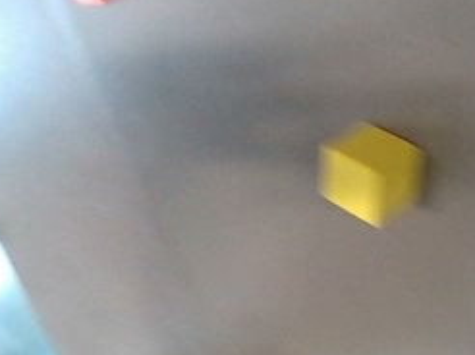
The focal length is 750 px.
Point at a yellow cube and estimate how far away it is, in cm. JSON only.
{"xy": [373, 170], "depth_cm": 52.9}
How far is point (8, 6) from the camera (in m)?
0.995
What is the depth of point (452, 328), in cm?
61.6
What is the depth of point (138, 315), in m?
1.164
